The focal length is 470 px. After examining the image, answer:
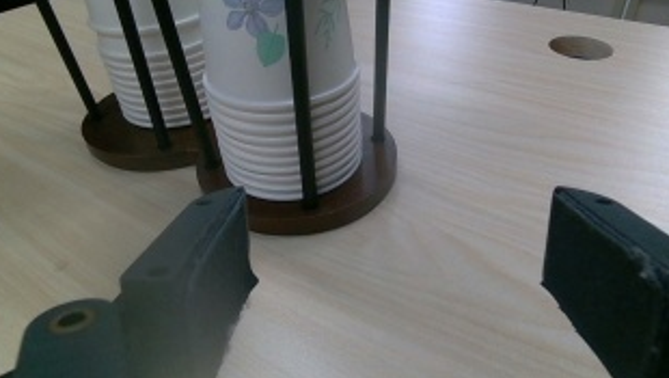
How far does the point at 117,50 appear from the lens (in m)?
0.257

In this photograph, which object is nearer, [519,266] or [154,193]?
[519,266]

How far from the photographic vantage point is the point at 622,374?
0.074 m

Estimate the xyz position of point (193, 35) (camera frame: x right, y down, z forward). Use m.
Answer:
(-0.077, -0.084, 0.260)

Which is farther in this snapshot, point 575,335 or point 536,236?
point 536,236

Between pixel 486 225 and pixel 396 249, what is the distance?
0.152 feet

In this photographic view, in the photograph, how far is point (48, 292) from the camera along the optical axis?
0.208m

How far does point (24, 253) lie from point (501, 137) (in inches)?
10.23

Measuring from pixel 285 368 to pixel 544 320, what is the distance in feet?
0.331

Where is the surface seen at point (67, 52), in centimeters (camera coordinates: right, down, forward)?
(-15.2, -7.8, 27.5)

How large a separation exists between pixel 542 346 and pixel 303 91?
13.2cm

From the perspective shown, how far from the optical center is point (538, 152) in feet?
0.870

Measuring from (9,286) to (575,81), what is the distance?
358 mm

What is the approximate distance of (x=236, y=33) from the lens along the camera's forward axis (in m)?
0.181

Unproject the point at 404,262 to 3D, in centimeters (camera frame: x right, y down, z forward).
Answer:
(3.1, 3.3, 20.7)

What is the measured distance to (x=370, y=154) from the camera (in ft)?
0.818

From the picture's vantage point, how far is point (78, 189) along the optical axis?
26.4 cm

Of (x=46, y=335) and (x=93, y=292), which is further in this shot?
(x=93, y=292)

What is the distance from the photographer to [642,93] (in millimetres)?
311

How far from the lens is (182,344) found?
2.74 inches

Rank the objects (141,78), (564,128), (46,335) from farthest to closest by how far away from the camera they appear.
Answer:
(564,128)
(141,78)
(46,335)

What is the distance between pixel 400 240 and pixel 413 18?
293 millimetres

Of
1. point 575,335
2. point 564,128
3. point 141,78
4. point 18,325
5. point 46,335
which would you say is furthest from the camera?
point 564,128
